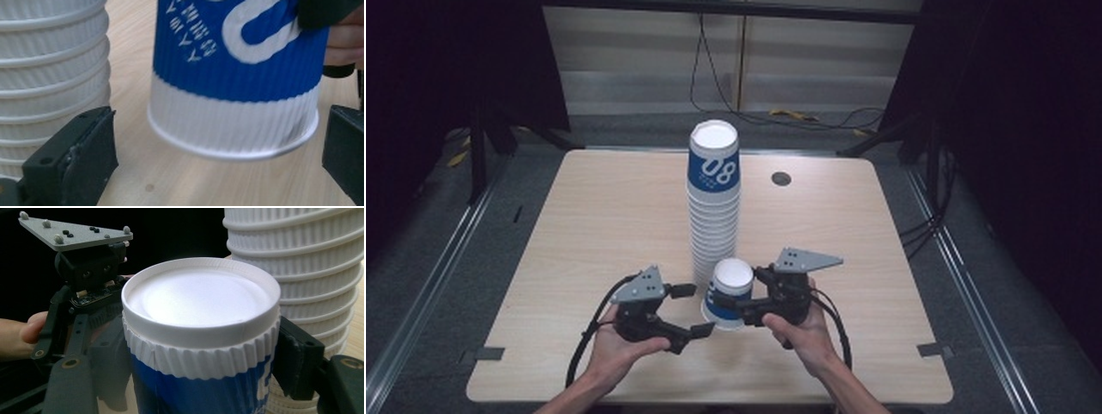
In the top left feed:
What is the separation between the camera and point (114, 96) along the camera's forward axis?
261 mm

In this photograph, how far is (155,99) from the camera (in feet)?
0.35

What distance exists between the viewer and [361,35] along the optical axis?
0.509ft

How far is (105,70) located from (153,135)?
97 mm

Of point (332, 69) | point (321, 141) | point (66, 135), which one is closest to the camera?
point (66, 135)

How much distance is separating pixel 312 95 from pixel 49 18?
0.10 metres

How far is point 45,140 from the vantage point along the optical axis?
5.25 inches

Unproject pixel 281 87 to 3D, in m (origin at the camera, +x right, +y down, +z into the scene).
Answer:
(0.032, -0.005, 0.088)

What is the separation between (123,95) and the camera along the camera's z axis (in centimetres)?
26.4

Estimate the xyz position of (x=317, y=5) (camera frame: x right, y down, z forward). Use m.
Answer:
(0.038, -0.027, 0.076)

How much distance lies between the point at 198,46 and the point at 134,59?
0.23 m

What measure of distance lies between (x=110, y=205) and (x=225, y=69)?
13.5cm

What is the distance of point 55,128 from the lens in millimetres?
133

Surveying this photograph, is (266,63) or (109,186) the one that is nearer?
(266,63)

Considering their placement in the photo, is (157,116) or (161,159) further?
(161,159)

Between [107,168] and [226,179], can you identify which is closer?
[107,168]

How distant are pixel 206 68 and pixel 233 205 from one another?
0.450ft

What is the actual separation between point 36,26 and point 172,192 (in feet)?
0.45

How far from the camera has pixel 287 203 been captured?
0.20 metres

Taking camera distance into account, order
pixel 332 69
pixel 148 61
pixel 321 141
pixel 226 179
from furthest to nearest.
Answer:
pixel 148 61, pixel 321 141, pixel 226 179, pixel 332 69

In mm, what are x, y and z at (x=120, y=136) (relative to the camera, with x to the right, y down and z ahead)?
(-49, 27, 226)

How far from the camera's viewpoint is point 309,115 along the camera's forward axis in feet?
0.29

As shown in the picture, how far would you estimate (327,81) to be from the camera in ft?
1.14
